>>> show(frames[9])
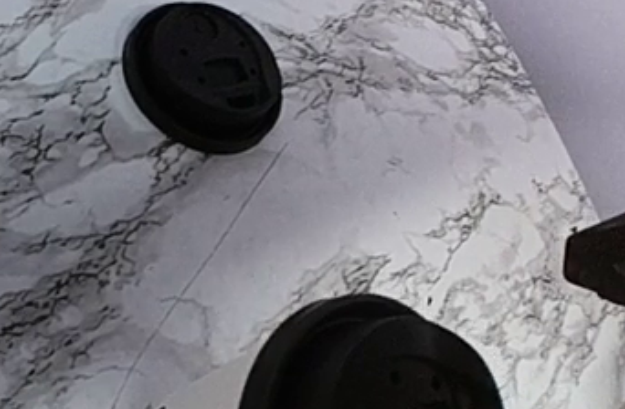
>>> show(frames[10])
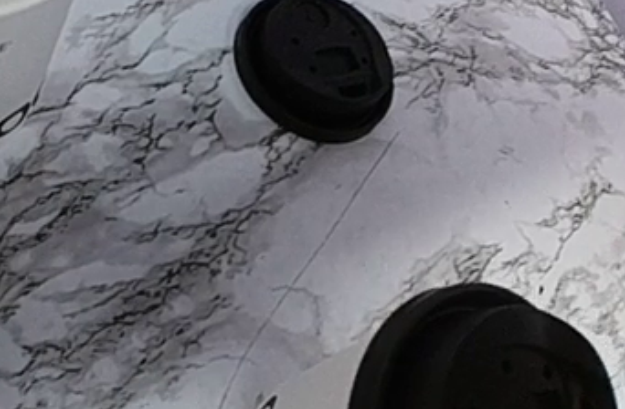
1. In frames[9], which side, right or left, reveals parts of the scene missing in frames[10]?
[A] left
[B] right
[B] right
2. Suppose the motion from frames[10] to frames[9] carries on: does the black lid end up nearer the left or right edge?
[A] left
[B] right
[A] left
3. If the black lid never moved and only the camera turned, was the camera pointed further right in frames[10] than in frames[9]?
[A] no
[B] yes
[A] no
